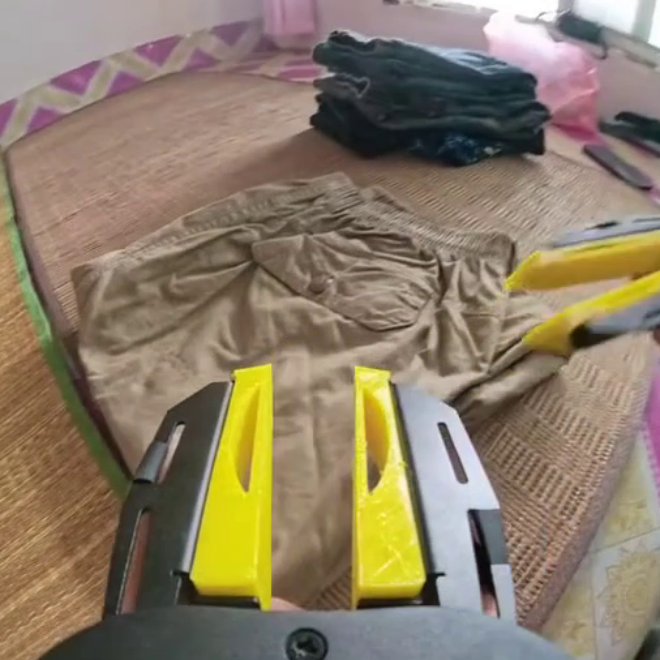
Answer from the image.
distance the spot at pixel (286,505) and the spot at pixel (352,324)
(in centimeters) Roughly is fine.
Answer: 25cm
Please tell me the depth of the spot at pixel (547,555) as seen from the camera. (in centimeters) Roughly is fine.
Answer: 29cm
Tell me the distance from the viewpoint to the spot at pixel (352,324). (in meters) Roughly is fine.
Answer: 0.49m
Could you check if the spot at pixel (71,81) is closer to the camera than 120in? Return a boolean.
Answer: True
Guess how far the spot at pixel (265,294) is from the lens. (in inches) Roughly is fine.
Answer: 21in
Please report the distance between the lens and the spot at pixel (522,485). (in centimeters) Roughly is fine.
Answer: 34cm
